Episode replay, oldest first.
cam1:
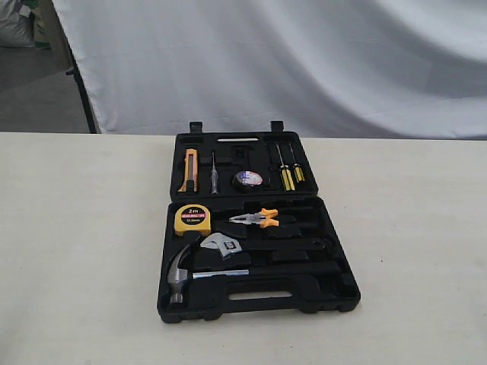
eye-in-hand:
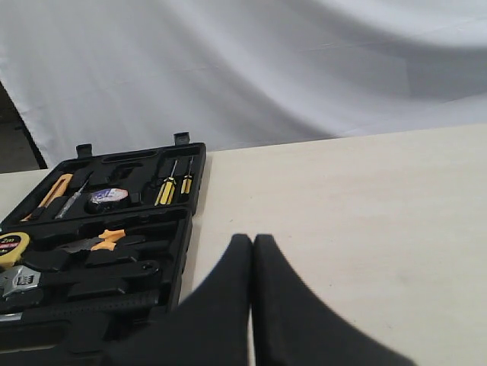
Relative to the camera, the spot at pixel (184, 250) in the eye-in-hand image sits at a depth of 42 cm.
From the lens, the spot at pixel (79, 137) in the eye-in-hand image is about 90 cm away.
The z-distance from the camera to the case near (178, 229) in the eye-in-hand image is 45 cm.
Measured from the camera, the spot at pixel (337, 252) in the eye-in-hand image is 42 cm away.
